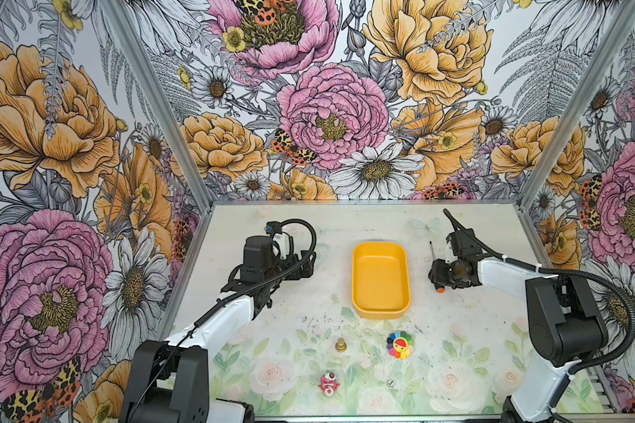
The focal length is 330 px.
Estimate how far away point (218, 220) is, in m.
1.196
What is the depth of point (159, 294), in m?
0.983
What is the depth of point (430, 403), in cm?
80.7
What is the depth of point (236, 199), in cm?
127.4
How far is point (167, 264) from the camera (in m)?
1.028
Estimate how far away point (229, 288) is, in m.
0.644
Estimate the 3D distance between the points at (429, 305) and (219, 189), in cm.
84.9
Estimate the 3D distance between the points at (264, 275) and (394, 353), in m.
0.409
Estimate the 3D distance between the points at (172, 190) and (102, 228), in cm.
31.9
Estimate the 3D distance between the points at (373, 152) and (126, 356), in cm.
90.2
